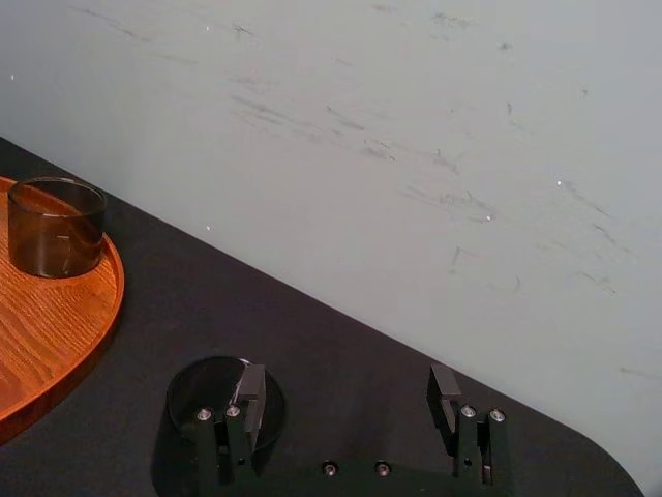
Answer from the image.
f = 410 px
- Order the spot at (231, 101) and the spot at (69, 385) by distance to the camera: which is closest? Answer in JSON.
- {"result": "spot at (69, 385)"}
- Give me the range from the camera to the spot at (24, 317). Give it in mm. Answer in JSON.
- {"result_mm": 286}
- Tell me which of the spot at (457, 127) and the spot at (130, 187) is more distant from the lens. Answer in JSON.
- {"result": "spot at (130, 187)"}
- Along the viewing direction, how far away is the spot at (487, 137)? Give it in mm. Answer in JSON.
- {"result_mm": 350}
